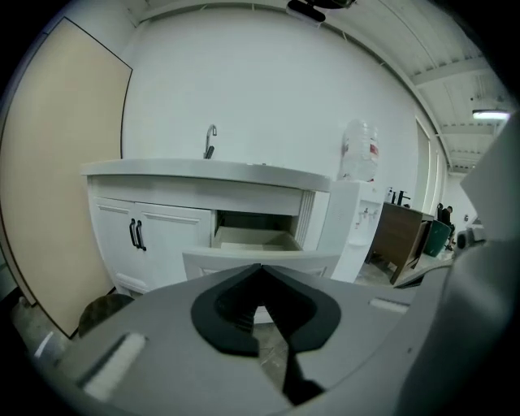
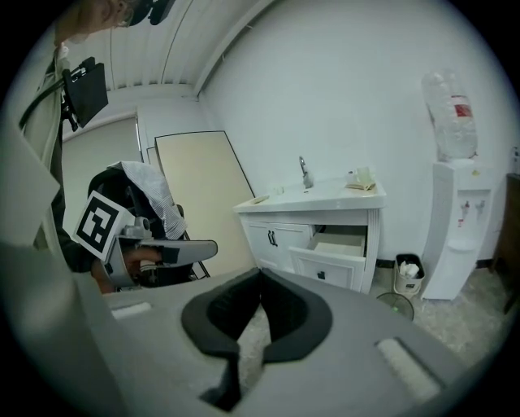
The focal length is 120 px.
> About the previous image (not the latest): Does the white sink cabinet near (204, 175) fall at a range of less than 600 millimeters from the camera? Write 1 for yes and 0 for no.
1
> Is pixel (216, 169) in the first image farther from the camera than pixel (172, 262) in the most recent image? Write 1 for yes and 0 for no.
1
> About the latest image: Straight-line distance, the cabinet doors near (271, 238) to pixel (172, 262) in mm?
about 785 millimeters
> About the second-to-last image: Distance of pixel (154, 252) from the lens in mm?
about 363 millimeters
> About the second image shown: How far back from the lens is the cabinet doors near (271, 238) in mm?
about 869 millimeters
